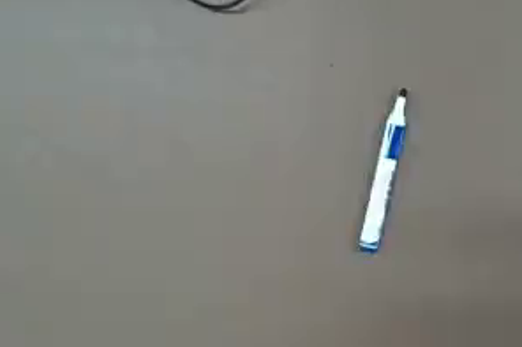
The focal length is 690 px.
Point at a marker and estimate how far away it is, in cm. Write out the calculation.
Position in the image: (395, 120)
Endpoints: (367, 251), (404, 88)
Size in the image = sqrt((404 - 367)^2 + (251 - 88)^2) = 167 px
Real size: about 13.7 cm
Depth = focal length * real size / size in the image = 690 * 13.7 / 167 = 56.6 cm
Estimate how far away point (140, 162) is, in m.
0.563
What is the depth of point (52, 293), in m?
0.573
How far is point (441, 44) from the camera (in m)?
0.557
